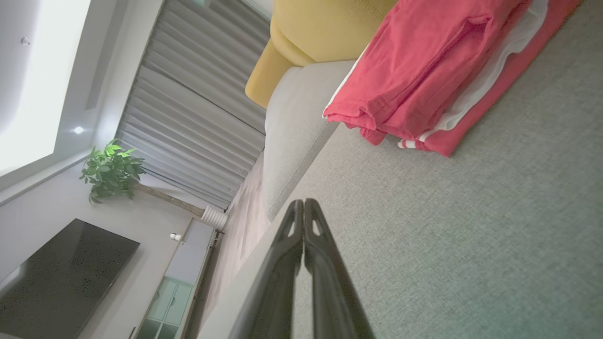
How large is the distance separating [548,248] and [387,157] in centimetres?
14.6

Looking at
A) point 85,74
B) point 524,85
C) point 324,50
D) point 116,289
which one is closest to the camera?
point 524,85

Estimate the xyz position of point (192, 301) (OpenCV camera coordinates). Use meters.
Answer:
(-1.064, 1.096, 2.231)

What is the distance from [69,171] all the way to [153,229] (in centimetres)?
134.9

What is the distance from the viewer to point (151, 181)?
3.77 metres

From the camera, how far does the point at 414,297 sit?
155 millimetres

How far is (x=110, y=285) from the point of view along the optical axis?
215.2 cm

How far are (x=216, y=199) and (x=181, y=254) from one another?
1.79 m

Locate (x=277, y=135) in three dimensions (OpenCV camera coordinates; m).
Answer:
(-0.105, -0.224, 0.986)

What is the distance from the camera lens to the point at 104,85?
121.07 inches

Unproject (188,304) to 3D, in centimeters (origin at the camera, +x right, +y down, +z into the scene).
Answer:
(-108.3, 111.4, 219.2)

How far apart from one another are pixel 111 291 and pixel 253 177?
202.3cm

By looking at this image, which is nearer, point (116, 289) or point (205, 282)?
point (116, 289)

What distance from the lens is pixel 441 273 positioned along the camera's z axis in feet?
0.48

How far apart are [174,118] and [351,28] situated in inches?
146.56

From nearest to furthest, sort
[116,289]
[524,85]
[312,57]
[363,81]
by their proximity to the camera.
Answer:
[524,85], [363,81], [312,57], [116,289]

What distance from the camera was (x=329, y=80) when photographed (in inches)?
28.28

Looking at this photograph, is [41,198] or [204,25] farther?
[204,25]

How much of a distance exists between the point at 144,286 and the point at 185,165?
2.08m

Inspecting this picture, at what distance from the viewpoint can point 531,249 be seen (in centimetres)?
11.6

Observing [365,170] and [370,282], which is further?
[365,170]

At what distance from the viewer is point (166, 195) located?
11.248 ft

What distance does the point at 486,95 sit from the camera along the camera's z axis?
0.16 m
